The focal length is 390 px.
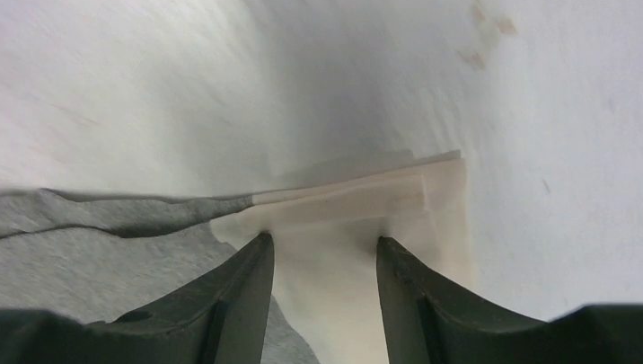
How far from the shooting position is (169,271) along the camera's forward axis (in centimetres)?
16.4

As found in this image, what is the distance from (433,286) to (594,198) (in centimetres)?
8.7

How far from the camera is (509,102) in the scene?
0.12 m

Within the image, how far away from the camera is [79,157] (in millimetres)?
133

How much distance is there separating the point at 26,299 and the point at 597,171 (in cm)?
24.0

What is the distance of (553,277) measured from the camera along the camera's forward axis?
0.526ft

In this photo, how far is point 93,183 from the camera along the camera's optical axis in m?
0.14

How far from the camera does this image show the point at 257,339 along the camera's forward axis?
113mm

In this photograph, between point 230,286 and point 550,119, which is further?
point 550,119

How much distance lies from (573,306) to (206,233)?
0.539 feet

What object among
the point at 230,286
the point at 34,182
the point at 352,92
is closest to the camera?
the point at 230,286

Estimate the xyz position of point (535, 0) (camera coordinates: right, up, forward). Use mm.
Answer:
(56, 47, 101)

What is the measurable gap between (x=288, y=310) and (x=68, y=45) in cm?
12.9

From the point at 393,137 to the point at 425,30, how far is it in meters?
0.03

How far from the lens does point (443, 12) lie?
0.339ft

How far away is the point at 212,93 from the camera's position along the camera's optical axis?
118 millimetres

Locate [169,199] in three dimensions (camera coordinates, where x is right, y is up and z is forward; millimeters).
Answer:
(-55, -7, 142)

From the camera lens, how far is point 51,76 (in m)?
0.12

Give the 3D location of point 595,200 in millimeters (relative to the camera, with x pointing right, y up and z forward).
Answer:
(99, -7, 137)

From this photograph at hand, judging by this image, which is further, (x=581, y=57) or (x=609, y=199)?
(x=609, y=199)

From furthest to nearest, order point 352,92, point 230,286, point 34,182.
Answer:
point 34,182
point 352,92
point 230,286

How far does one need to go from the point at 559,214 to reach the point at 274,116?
109 millimetres
